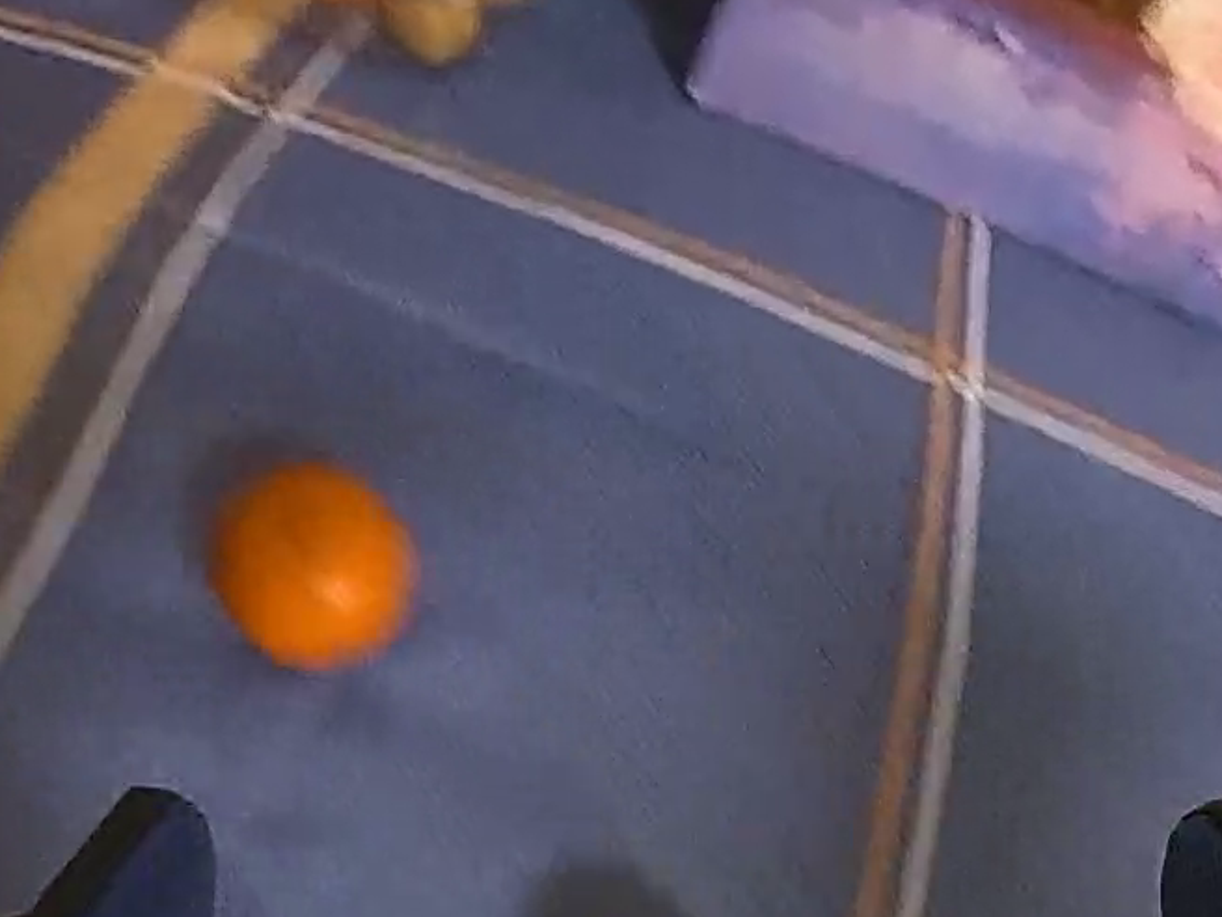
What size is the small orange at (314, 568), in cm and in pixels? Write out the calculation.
Actual size ≈ 4.0 cm
Endpoints: (257, 482), (371, 654)
Apparent size = √((371 - 257)² + (654 - 482)²) = 206 px
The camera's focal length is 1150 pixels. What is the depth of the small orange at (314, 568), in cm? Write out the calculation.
Depth = focal length · actual size / apparent size = 1150 · 4.0 / 206 = 22.3 cm
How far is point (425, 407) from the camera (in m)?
0.257
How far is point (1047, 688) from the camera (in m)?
0.268
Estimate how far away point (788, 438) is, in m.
0.281
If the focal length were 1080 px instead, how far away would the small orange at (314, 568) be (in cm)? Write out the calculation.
Depth = focal length · actual size / apparent size = 1080 · 4.0 / 206 = 21.0 cm
